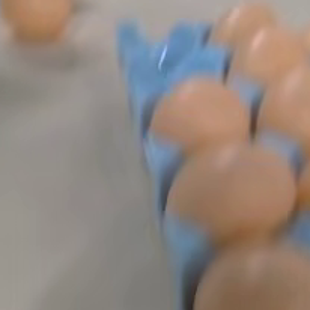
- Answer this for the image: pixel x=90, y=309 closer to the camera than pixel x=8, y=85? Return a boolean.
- True
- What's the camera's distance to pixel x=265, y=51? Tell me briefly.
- Depth: 11.5 inches.
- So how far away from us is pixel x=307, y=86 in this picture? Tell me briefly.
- 10.0 inches or so.
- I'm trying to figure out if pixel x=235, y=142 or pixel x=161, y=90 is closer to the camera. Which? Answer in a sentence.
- The nearer one is pixel x=235, y=142.
